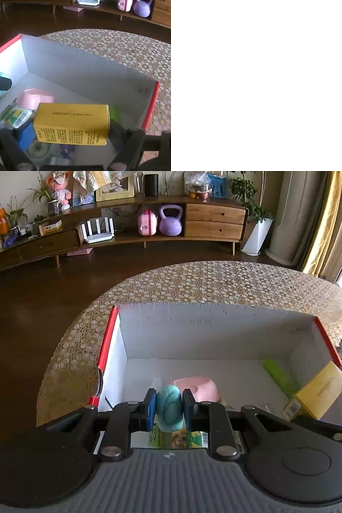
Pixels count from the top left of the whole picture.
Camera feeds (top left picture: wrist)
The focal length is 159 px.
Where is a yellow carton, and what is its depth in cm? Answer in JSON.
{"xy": [72, 124], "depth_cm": 12.3}
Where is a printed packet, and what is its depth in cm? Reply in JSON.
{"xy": [15, 114], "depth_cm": 24.6}
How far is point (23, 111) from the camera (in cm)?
25.1
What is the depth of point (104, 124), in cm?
12.0
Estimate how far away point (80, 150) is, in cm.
24.4
